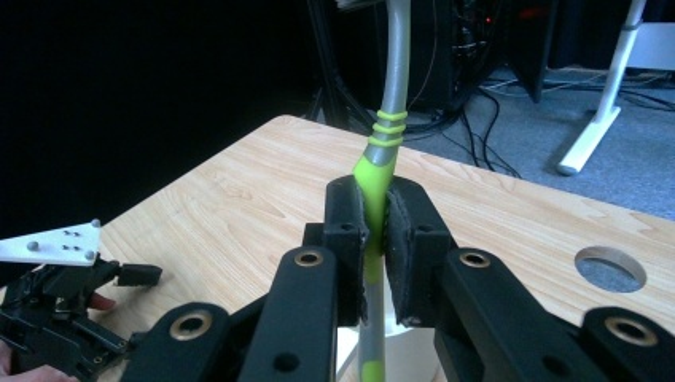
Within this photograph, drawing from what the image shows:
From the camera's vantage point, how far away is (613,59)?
1285 millimetres

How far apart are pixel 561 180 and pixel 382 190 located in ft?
4.561

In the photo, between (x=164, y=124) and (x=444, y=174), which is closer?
(x=444, y=174)

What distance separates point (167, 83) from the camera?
102.9 cm

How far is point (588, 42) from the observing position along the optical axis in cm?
168.6

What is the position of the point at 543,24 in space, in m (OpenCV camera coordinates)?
(0.791, -0.635, 1.313)

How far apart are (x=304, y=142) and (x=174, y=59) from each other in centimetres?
70.3

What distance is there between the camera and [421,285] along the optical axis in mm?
79

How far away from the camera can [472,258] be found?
0.072 meters

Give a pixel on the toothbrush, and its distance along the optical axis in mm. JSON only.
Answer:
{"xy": [378, 167], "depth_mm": 96}

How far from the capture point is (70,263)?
261mm

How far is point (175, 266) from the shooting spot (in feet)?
1.352

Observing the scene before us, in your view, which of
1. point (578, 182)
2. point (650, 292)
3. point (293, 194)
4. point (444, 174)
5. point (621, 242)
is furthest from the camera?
point (578, 182)

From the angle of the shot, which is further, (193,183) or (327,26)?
(327,26)

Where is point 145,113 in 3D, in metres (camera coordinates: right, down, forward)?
(-0.557, -0.224, 1.003)

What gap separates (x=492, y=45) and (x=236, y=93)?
4.527 feet

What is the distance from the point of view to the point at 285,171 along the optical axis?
520 millimetres
